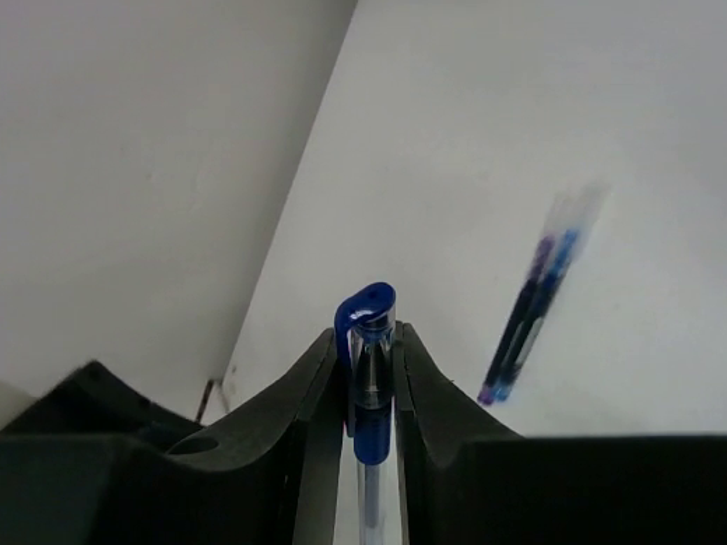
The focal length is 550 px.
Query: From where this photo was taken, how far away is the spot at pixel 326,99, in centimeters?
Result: around 72.5 centimeters
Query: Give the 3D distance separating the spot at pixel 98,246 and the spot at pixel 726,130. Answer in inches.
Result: around 28.0 inches
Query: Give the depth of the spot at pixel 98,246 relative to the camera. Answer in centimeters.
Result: around 73.5 centimeters
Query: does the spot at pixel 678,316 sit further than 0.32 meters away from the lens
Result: no
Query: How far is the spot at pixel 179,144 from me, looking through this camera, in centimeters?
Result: around 73.3 centimeters
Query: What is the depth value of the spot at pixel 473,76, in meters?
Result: around 0.442 meters
